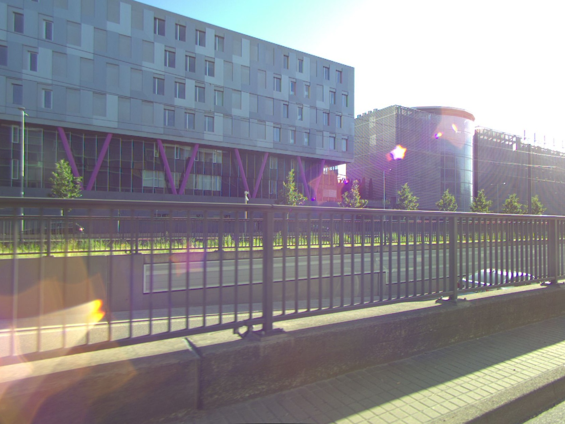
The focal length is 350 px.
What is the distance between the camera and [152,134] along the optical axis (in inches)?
1733

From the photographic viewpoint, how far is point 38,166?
138 feet

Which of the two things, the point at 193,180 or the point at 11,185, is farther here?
the point at 193,180

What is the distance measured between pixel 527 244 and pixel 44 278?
10.0 meters

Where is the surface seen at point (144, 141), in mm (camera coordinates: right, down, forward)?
(-17858, -8713, 44647)

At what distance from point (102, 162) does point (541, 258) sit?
149 ft

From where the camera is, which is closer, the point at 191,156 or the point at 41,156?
the point at 41,156

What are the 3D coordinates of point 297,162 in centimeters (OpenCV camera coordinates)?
(235, -773, 5588)

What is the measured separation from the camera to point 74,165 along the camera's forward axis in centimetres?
3970

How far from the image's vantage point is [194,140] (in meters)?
46.9

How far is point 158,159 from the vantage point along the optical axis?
4544 centimetres

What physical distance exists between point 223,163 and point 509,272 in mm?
47977

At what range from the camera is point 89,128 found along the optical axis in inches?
1601

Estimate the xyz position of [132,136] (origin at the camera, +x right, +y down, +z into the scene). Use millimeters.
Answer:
(-19044, -9144, 43742)

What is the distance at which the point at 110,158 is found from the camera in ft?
139

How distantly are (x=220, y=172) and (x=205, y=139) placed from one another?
5.19 metres

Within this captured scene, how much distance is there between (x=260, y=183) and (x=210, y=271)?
4394cm

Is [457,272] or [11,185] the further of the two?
[11,185]

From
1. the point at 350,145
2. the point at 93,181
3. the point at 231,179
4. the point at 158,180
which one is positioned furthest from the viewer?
the point at 350,145

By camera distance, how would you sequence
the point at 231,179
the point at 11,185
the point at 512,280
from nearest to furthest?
1. the point at 512,280
2. the point at 11,185
3. the point at 231,179

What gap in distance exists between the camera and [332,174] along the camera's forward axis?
61.9 meters

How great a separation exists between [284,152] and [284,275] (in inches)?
1766

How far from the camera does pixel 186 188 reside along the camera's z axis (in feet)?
157
